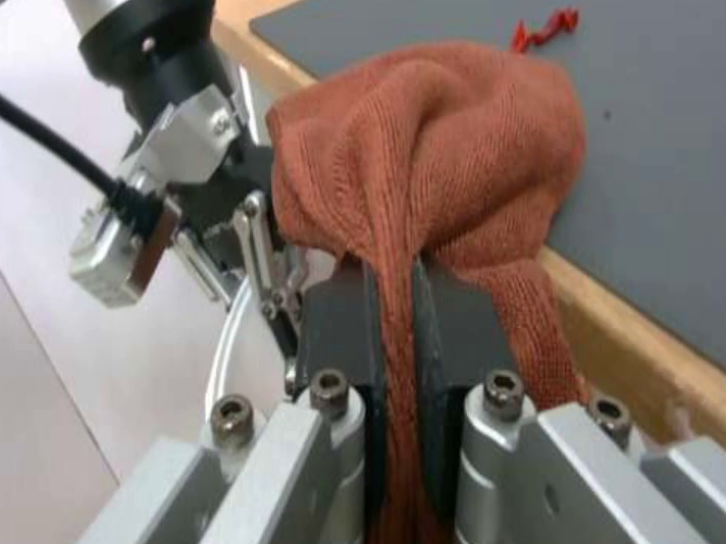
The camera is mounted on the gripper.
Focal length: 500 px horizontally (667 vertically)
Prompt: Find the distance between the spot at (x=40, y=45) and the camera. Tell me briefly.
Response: Depth: 659 millimeters.

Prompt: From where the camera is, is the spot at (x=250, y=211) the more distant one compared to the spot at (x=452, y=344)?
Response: yes

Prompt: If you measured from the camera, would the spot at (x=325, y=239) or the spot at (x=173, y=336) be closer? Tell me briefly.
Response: The spot at (x=325, y=239) is nearer.

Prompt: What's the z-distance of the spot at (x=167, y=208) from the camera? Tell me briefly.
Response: That's 220 millimeters.

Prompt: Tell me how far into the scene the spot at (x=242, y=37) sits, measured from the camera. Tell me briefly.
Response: Maybe 380 millimeters.

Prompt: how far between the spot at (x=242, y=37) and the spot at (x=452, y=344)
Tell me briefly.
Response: approx 339 millimeters

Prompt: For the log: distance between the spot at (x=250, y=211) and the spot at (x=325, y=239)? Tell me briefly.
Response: Straight line: 108 millimeters.

